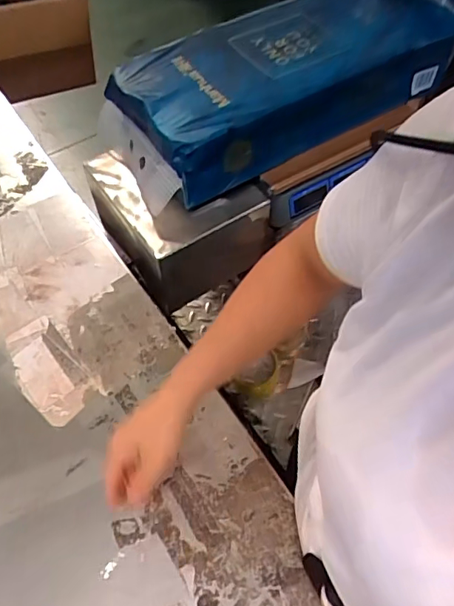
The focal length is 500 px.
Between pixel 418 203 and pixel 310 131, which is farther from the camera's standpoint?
pixel 310 131

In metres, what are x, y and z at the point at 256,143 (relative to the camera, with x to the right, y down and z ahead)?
(0.042, -0.231, 0.726)

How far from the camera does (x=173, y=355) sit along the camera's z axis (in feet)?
2.263

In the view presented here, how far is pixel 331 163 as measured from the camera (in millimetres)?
803

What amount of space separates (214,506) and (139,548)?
9.4cm

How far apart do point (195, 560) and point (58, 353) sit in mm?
318

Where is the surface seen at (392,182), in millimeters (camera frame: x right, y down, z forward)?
(95, -69, 287)

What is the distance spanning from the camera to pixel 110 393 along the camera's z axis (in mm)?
658

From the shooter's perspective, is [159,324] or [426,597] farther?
[159,324]

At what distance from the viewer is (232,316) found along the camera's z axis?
0.490m

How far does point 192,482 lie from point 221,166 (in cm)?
42.8

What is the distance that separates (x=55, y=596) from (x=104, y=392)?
22.9 centimetres

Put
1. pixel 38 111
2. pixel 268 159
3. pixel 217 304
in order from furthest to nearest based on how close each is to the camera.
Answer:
pixel 38 111, pixel 217 304, pixel 268 159

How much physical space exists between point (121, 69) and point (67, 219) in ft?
0.821

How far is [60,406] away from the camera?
651 mm

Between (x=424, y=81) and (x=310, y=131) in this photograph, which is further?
(x=424, y=81)

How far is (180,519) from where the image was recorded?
582 mm

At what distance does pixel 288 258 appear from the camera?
1.520 feet

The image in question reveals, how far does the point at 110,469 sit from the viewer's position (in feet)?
1.689

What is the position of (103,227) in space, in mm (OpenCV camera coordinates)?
(-207, -127, 845)

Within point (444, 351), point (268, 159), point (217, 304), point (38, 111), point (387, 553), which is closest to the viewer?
point (444, 351)

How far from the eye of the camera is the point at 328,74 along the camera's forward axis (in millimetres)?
743

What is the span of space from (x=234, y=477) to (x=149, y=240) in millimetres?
338
